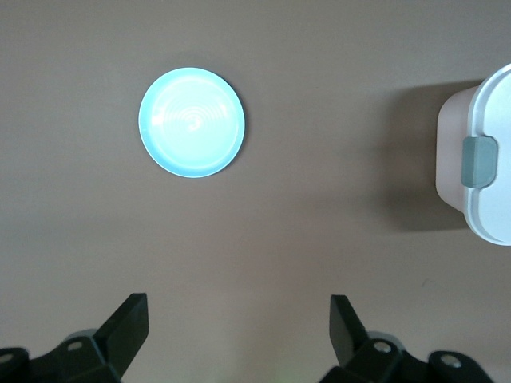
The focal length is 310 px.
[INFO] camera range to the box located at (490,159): 38.6 cm
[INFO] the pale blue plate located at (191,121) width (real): 18.6 cm
